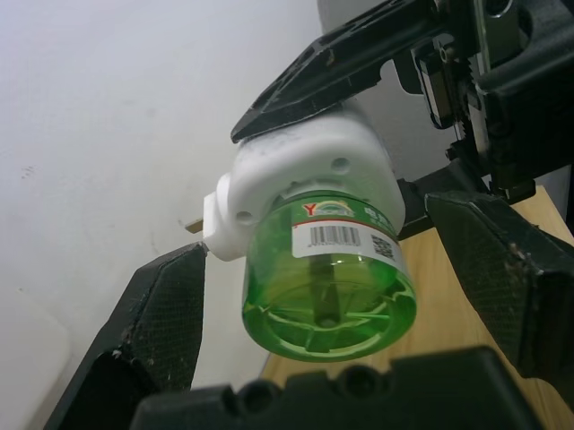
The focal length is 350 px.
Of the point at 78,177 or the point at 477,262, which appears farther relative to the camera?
the point at 78,177

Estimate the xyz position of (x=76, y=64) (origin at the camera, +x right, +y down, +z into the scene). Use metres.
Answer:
(-0.146, -0.104, 0.242)

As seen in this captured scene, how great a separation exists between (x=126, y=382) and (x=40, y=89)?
0.23 m

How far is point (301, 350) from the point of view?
9.8 centimetres

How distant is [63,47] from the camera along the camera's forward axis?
0.23 m

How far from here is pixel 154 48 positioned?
12.08 inches

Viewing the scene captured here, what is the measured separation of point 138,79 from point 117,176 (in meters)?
0.09

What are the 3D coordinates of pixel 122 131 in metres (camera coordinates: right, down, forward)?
(-0.133, -0.067, 0.284)

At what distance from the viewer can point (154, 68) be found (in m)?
0.31

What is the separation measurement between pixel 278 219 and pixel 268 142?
0.03m

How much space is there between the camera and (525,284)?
0.207 feet

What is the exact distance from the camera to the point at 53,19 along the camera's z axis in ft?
0.73

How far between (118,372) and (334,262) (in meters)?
0.05

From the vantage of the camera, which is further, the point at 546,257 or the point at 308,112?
the point at 308,112

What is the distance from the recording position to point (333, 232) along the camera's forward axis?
87mm

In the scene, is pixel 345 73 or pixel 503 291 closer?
pixel 503 291

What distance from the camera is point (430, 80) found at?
126mm
